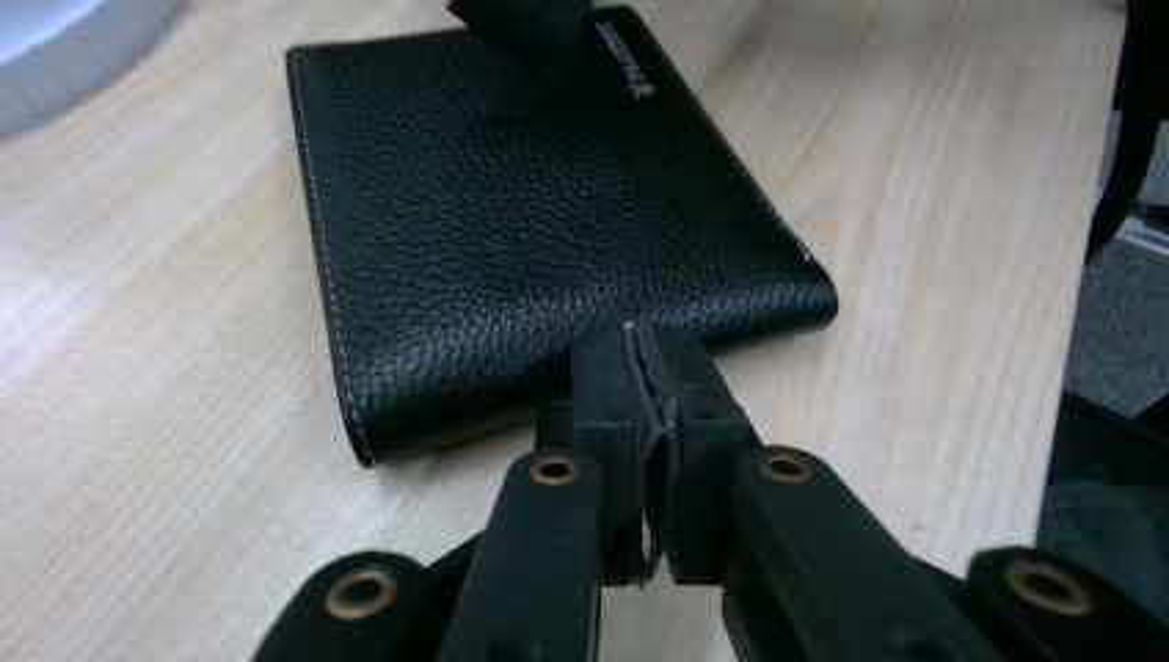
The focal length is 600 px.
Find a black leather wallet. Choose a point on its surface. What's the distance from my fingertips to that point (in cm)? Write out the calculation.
Where the fingertips would meet: at (635, 371), depth ≈ 11.4 cm
Black leather wallet: at (539, 202), depth ≈ 12.7 cm
Ahead = object depth - fingertip depth = 12.7 - 11.4 = 1.3 cm
Right of the fingertips ≈ -1.9 cm
Down from the fingertips ≈ -3.5 cm
Straight-line distance = √(ahead² + right² + down²) = √(1.3² + (-1.9)² + (-3.5)²) = 4.2 cm
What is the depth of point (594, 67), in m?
0.150
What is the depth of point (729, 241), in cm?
12.4
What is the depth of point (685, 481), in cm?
7.4
